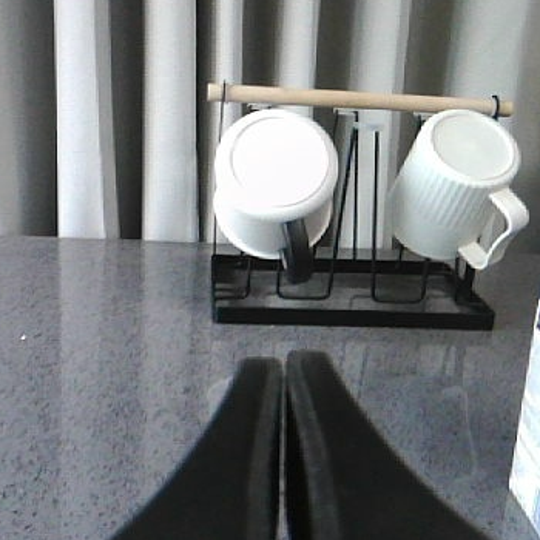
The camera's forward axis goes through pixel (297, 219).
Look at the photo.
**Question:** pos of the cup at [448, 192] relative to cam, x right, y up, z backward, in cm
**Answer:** [10.8, 1.9, -54.0]

